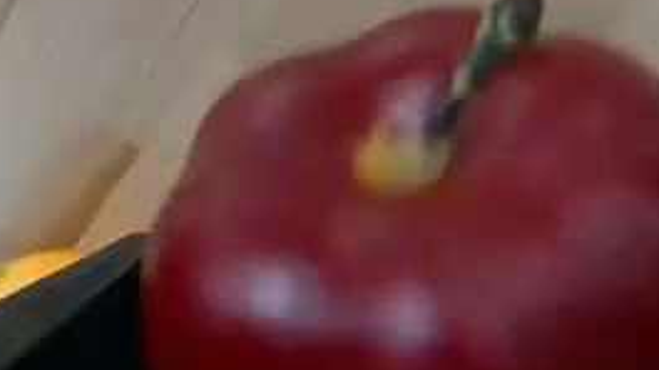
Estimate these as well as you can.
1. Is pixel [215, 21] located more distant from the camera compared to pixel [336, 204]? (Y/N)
Y
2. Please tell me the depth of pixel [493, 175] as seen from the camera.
0.080 m.
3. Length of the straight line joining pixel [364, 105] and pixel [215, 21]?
Roughly 0.051 m in a straight line.
